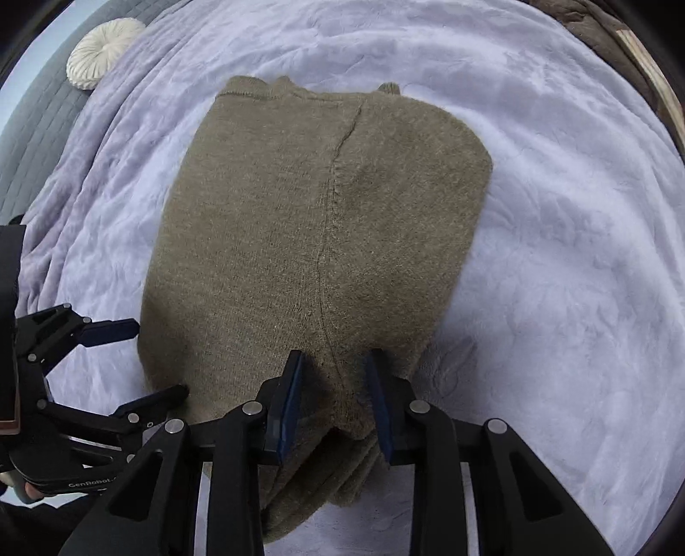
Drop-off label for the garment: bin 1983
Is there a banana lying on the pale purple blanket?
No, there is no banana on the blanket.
How far from the camera would you say the sweater near (300,240) is? Report lengths in inches.
5.5
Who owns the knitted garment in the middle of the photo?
Can't tell from the photo.
What's the 3D distance the blanket near (557,257) to the sweater near (300,240)? Report lengths in inches.
5.7
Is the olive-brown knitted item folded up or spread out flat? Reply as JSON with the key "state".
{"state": "folded"}
Which is closer to the camera if you compare the blanket near (557,257) and pixel (196,443)?
pixel (196,443)
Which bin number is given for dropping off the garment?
Bin 1983
